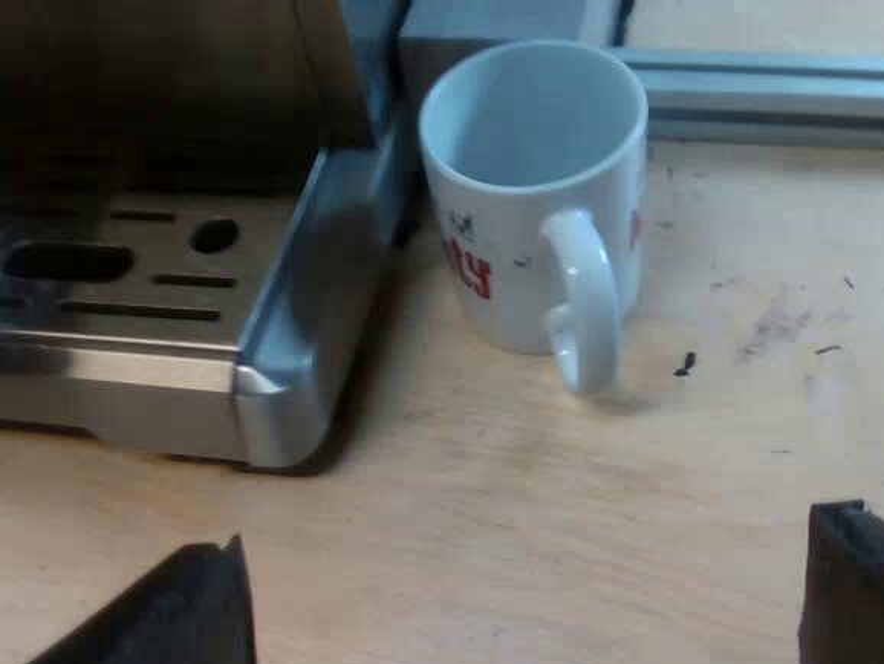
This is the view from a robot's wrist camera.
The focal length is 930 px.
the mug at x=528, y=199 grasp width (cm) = 7.8
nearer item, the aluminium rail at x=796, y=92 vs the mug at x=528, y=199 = mug
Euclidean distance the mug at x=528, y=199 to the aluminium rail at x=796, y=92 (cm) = 17.7
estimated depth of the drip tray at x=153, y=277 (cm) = 36.4
